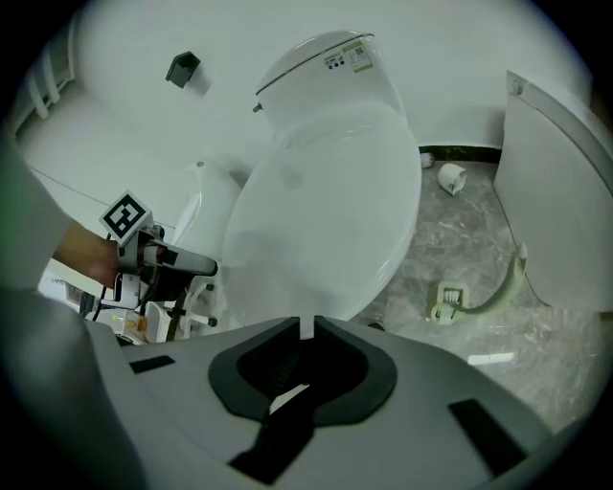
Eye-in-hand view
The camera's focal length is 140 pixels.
- Estimate depth: pixel (243, 157). [m]
- 0.935 m
- Estimate depth: pixel (207, 222). [m]
- 0.801 m
- Estimate depth: pixel (433, 178). [m]
- 0.529 m
